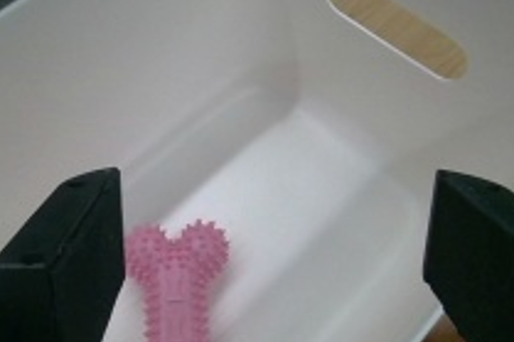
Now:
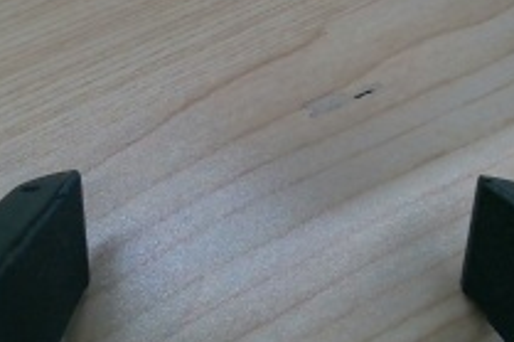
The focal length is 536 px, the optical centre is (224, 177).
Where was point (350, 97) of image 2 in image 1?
out of view
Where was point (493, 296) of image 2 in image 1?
on the gripper
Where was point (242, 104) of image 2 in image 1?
out of view
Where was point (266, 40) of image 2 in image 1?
out of view
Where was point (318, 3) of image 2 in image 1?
out of view
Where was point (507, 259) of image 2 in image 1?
on the gripper
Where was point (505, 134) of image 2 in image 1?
out of view
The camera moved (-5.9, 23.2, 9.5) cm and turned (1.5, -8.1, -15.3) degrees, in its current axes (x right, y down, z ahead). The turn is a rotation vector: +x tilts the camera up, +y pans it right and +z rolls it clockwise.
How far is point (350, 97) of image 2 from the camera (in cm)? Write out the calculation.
Same point in image 1: out of view, so can't triangulate
Estimated depth ≈ 12.5 cm
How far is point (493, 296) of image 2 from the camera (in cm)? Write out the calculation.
Same point in image 1: it moves with the camera, so can't triangulate
Estimated depth ≈ 8.4 cm
